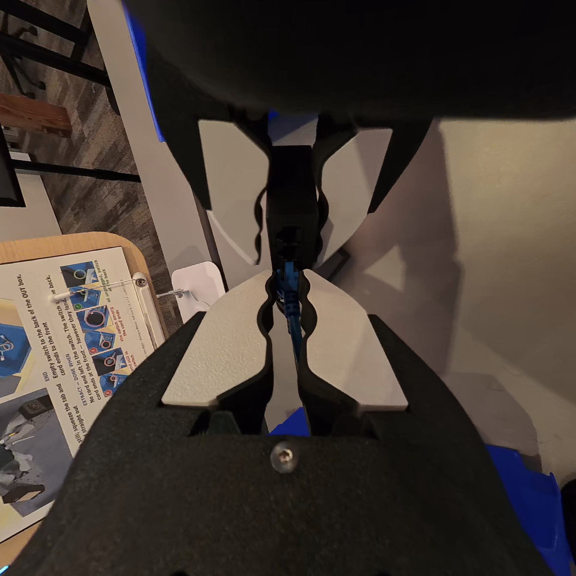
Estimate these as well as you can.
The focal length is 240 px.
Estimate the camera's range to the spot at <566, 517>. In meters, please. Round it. 0.22 m
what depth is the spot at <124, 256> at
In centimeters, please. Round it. 32 cm
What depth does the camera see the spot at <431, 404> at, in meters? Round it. 0.06 m
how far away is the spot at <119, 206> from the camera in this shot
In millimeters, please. 2066 mm
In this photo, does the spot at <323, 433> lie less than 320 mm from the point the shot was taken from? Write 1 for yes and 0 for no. 1
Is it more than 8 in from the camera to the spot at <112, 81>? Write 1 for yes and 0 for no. 1
